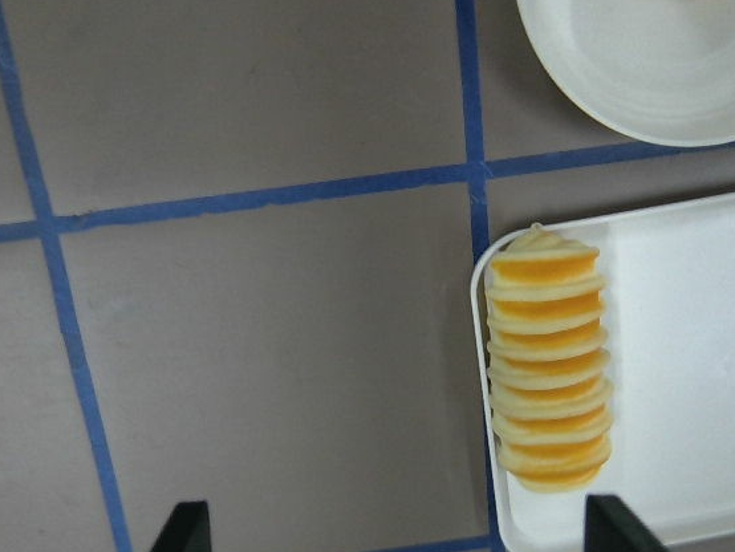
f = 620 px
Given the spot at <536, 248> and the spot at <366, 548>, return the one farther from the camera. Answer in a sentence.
The spot at <366, 548> is deeper.
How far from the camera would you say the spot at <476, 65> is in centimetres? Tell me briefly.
33.2 cm.
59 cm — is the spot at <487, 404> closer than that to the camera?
Yes.
